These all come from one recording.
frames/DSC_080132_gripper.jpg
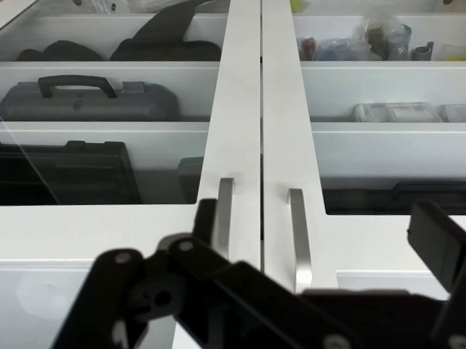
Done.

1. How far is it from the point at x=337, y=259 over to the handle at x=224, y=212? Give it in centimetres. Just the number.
10.8
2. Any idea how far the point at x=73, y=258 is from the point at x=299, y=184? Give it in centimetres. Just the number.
23.4
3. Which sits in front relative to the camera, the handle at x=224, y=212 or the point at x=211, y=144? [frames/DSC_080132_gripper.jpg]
handle at x=224, y=212
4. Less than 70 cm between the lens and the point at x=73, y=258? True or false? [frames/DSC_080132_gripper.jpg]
true
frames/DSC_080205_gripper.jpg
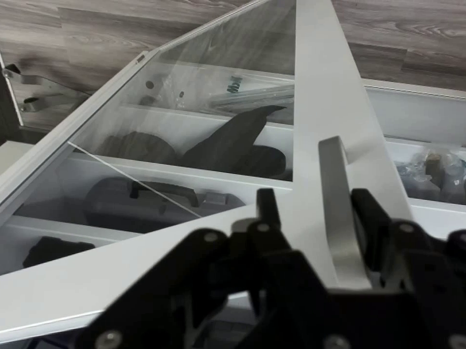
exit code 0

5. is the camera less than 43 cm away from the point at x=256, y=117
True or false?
false
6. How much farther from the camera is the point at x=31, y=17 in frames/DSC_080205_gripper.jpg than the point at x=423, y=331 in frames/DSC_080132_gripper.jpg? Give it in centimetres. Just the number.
126.0
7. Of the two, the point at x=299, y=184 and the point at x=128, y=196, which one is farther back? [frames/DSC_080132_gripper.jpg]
point at x=128, y=196
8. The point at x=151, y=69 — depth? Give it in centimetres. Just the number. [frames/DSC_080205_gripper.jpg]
118.2
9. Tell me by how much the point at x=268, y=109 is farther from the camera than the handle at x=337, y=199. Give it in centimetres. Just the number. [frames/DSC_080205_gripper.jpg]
86.0
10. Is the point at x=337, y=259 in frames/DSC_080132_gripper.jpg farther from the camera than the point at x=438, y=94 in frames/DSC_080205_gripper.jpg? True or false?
false
